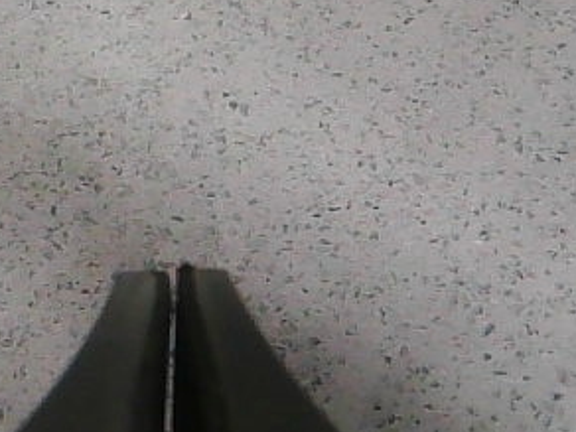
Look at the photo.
Q1. Quick sanity check: the point at (119,407) more than 40 millimetres out from the camera?
A1. Yes

Q2. Quick sanity check: the point at (85,330) more than 100 millimetres out from the camera?
A2. Yes

Q3. Quick sanity check: the point at (227,340) more than 69 millimetres out from the camera?
A3. Yes

Q4. Quick sanity check: the point at (517,8) more than 100 millimetres out from the camera?
A4. Yes

Q5. Quick sanity check: the point at (456,10) more than 200 millimetres out from the camera?
A5. Yes

